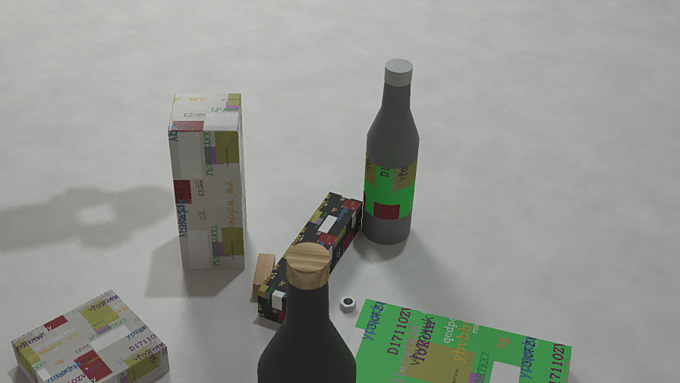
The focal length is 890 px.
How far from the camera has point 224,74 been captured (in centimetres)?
137.4

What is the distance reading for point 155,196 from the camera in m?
1.135

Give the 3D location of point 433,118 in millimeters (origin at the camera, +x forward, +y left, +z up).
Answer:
(1296, -137, 107)

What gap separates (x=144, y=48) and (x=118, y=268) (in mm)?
518

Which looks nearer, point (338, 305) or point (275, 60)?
point (338, 305)

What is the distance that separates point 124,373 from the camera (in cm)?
86.6

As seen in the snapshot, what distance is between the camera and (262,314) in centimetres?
97.1

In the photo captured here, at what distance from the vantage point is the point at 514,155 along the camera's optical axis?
122.9 centimetres

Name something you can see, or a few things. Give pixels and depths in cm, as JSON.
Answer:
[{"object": "nut", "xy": [349, 301], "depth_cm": 99.3}, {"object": "box", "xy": [92, 346], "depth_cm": 88.6}, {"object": "block", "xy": [262, 270], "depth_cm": 99.9}]

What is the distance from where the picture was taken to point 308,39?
1470mm

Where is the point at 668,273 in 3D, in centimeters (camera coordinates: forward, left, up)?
(105.0, -38.9, -9.6)

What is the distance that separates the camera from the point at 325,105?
1315mm

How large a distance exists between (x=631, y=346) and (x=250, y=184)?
508 millimetres

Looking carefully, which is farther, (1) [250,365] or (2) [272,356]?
(1) [250,365]

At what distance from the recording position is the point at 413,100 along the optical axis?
1332 mm

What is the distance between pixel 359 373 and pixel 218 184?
0.824 feet

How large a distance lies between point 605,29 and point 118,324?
1012 mm

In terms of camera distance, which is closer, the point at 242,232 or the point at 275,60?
the point at 242,232
